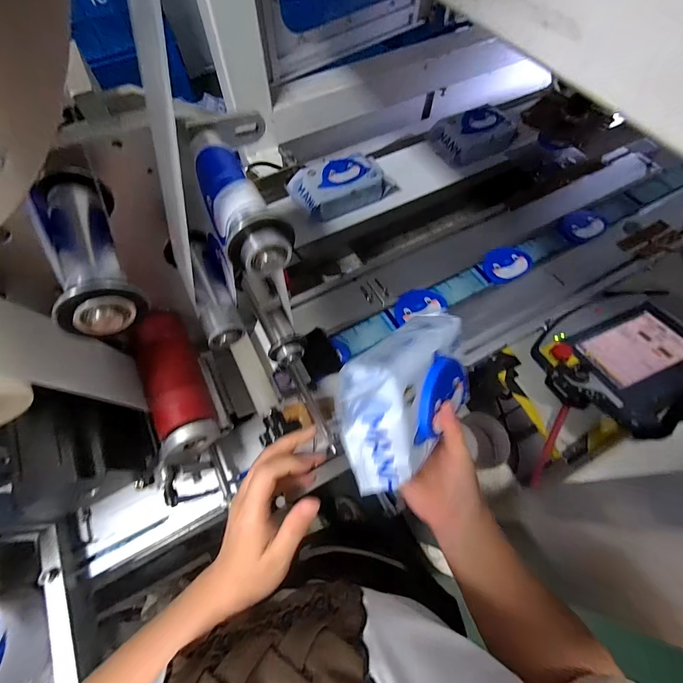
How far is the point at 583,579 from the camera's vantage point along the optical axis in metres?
0.36

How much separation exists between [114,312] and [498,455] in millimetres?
573

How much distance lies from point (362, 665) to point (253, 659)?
7.0cm

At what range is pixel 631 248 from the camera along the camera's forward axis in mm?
659

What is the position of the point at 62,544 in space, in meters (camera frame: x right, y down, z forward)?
(-0.350, 0.254, 0.423)

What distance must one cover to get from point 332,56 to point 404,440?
105.7 centimetres

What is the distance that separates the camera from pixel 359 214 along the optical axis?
748mm

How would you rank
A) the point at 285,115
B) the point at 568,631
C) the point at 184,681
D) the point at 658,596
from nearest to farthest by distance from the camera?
1. the point at 184,681
2. the point at 658,596
3. the point at 568,631
4. the point at 285,115

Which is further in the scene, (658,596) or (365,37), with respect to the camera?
(365,37)

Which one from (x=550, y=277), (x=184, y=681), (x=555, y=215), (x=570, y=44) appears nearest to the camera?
(x=570, y=44)

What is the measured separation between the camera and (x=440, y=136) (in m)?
0.78

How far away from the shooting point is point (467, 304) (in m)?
0.62

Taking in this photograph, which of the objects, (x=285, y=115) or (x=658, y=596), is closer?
(x=658, y=596)

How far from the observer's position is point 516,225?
0.71 meters

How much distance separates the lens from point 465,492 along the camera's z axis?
1.102 feet

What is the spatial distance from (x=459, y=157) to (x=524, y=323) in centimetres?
43.6

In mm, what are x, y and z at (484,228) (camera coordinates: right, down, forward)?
(300, -239, 720)

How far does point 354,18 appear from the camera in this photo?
0.86 m

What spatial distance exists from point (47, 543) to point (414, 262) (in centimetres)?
76.9

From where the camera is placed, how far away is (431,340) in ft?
1.12

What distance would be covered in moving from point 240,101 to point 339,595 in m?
0.94

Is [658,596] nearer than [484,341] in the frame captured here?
Yes

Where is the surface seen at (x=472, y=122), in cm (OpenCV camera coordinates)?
(29.8, -49.9, 77.1)
